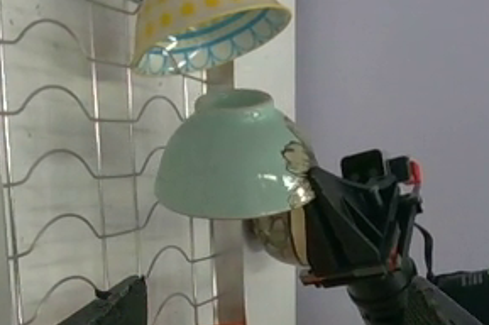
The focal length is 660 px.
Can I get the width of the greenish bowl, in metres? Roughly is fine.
0.10 metres.
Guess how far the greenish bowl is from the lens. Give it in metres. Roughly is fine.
0.41 metres.
